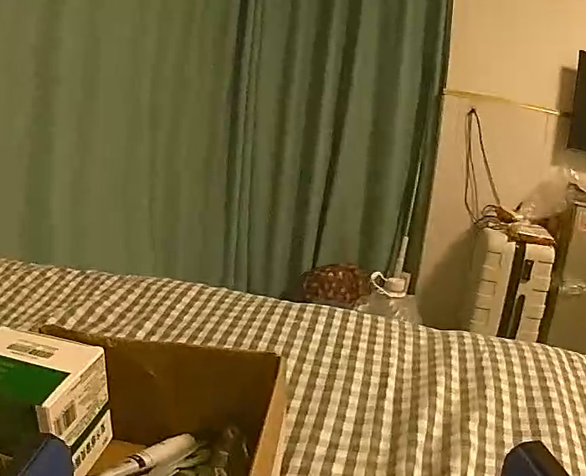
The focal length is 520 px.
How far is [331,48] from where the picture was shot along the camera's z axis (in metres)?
2.227

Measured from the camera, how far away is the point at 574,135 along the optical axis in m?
1.914

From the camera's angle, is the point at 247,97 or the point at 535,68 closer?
the point at 535,68

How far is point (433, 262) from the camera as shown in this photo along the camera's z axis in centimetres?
221.8

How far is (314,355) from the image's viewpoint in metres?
0.575

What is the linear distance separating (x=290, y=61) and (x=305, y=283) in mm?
1042

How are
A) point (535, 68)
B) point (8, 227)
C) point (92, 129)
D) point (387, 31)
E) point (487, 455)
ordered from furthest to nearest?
point (387, 31) → point (535, 68) → point (92, 129) → point (8, 227) → point (487, 455)

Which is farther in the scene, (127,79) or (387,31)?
(387,31)

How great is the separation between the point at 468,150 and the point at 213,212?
1154mm

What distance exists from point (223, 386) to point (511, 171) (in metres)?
1.976

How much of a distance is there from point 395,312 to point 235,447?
1359mm

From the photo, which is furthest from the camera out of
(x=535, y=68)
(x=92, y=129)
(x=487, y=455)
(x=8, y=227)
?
(x=535, y=68)

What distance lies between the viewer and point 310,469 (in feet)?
1.290

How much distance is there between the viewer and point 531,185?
6.664ft

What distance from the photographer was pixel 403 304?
167.4 centimetres

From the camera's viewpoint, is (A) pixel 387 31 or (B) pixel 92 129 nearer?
(B) pixel 92 129

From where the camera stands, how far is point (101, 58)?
1.295 m

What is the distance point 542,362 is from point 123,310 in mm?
540

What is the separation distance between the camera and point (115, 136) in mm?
1435

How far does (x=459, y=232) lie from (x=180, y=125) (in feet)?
4.051

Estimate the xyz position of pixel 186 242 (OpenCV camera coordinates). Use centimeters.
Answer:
(-42.9, 1.4, 205.6)

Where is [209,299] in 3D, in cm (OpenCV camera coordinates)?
(-11.6, 8.4, 70.9)

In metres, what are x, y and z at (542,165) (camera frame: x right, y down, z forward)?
(1.054, -0.327, 2.003)
